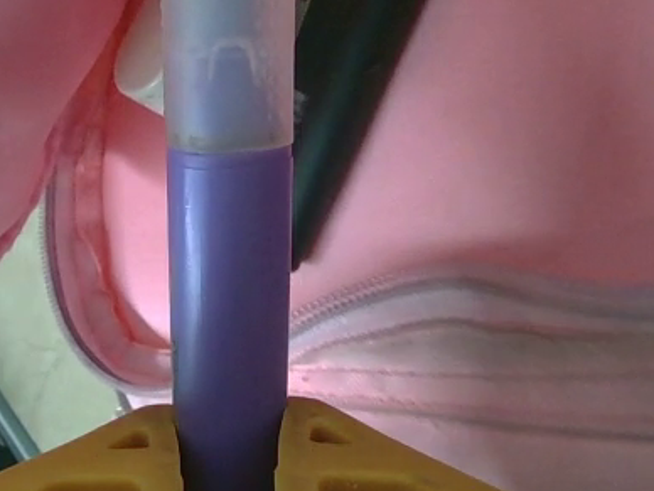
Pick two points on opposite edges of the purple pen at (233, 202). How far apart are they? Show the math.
Actual size ~ 1.5 cm
Endpoints: (169, 202), (290, 202)
Size in pixels = 290 - 169 = 121 px
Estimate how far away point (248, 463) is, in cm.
8.1
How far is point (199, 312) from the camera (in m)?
0.081
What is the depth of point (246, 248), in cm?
7.9
